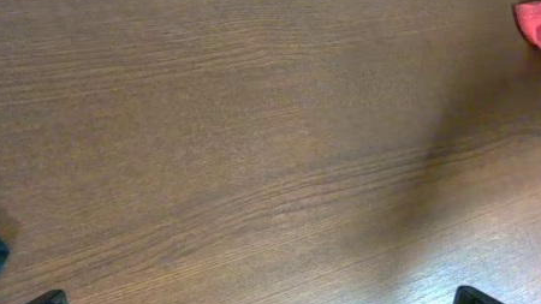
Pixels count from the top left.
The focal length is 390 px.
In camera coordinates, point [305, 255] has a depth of 15.5 in.
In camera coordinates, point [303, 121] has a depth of 17.0 in.
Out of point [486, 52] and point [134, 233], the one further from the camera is point [486, 52].
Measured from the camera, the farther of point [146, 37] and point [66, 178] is point [146, 37].
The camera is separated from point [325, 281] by 15.5 in.
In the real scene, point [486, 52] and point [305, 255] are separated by 15.8 in, point to point.
